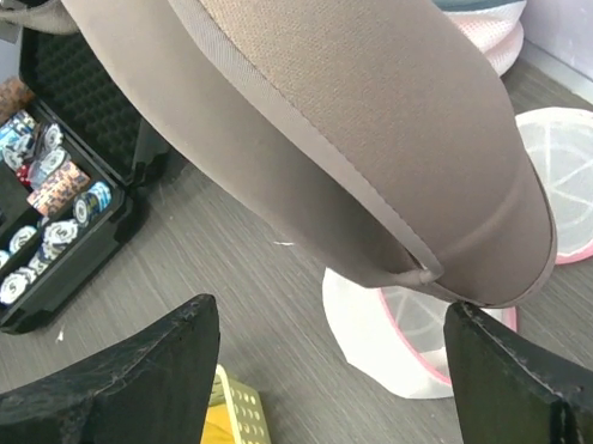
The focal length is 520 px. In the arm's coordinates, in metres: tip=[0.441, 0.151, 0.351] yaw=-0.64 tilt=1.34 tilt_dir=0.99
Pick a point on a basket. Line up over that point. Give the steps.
Basket: pixel (233, 394)
Where the gripper would land: (436, 439)
Error right in the image ≈ -0.161 m
Error up in the image ≈ 0.034 m
Image right, in the arm's axes = (cos(yaw), sin(yaw)) = (cos(-0.64), sin(-0.64)) = (0.802, -0.597)
Image up, in the arm's axes = (-sin(yaw), cos(yaw)) = (0.597, 0.802)
Move = error right × image right + error up × image up = -0.161 × (0.802, -0.597) + 0.034 × (0.597, 0.802) = (-0.109, 0.123) m
New position = tip + move = (0.441, 0.151) + (-0.109, 0.123) = (0.332, 0.274) m
Length of the move = √((-0.109)² + 0.123²) = 0.164 m
Lined up already (within 0.02 m)? 0.164 ≥ 0.02, so no
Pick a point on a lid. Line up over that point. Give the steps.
Lid: pixel (585, 154)
Where the gripper would land: (436, 439)
Error right in the image ≈ 0.162 m
Error up in the image ≈ 0.244 m
Image right, in the arm's axes = (cos(yaw), sin(yaw)) = (cos(-0.64), sin(-0.64)) = (0.802, -0.597)
Image up, in the arm's axes = (-sin(yaw), cos(yaw)) = (0.597, 0.802)
Move = error right × image right + error up × image up = 0.162 × (0.802, -0.597) + 0.244 × (0.597, 0.802) = (0.276, 0.099) m
New position = tip + move = (0.441, 0.151) + (0.276, 0.099) = (0.717, 0.250) m
Length of the move = √(0.276² + 0.099²) = 0.293 m
Lined up already (within 0.02 m)? 0.293 ≥ 0.02, so no
